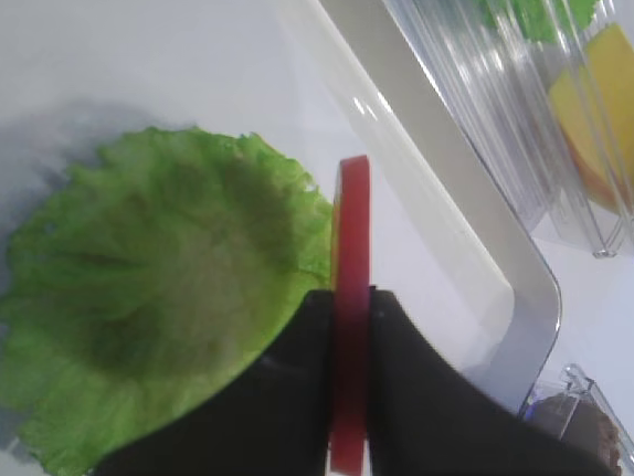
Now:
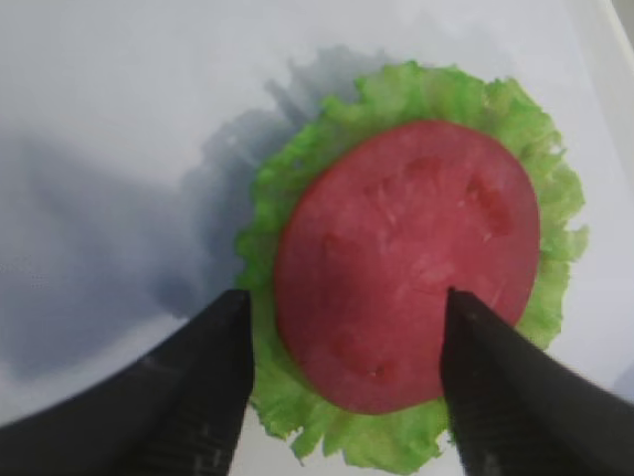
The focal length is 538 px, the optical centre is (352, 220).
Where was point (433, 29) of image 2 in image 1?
[192, 94]
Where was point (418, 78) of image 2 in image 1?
[161, 141]
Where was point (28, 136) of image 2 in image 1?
out of view
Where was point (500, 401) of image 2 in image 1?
on the gripper
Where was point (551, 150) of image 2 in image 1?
[307, 189]
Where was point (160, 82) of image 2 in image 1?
out of view
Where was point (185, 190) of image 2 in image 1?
out of view
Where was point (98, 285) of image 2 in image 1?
out of view
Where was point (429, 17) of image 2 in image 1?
[186, 84]
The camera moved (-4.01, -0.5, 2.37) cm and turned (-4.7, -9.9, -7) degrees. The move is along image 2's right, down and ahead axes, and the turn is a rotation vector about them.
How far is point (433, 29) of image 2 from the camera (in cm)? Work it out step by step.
Match in image 1: (192, 94)
Lens distortion: small
Corrected for the turn = (192, 94) rotated by (4.7, 9.9, 7) degrees = (305, 39)
Parallax in x = 305 - 433 = -128 px
Pixels from centre = 305 - 352 = -47 px
Depth = (focal length * move right - pixels from centre * move ahead) / parallax = (538 * (-4.01) - (-47) * 2.37) / (-128) = (-2157.38 - (-111.39)) / (-128) = -2045.99 / (-128) = 16.0 cm
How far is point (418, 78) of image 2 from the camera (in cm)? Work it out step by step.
Match in image 1: (161, 141)
Lens distortion: small
Corrected for the turn = (161, 141) rotated by (4.7, 9.9, 7) degrees = (271, 83)
Parallax in x = 271 - 418 = -147 px
Pixels from centre = 271 - 352 = -81 px
Depth = (focal length * move right - pixels from centre * move ahead) / parallax = (538 * (-4.01) - (-81) * 2.37) / (-147) = (-2157.38 - (-191.97)) / (-147) = -1965.41 / (-147) = 13.4 cm
